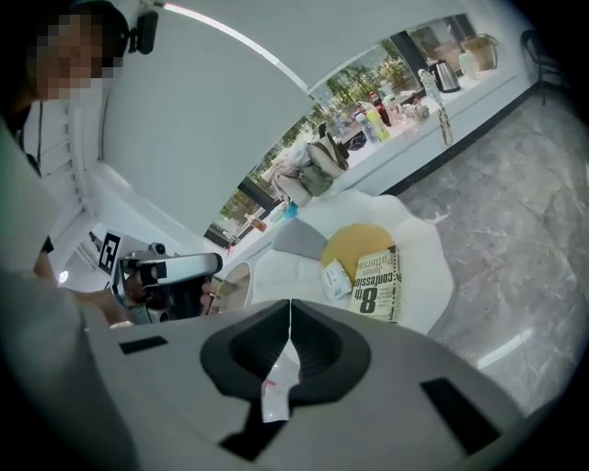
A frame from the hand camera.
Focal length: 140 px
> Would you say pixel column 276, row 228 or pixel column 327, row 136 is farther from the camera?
pixel column 276, row 228
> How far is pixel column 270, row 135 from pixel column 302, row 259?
roughly 32.4 inches
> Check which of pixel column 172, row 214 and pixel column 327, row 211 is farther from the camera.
pixel column 172, row 214
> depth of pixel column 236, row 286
roughly 41.8 inches
